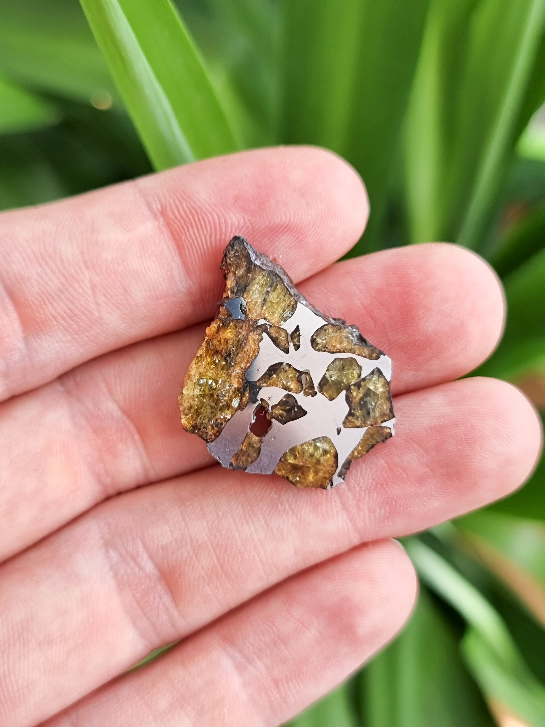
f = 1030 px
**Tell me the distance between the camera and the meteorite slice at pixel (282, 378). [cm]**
15.5

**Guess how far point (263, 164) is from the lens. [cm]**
15.3

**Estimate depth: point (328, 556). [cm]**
15.3

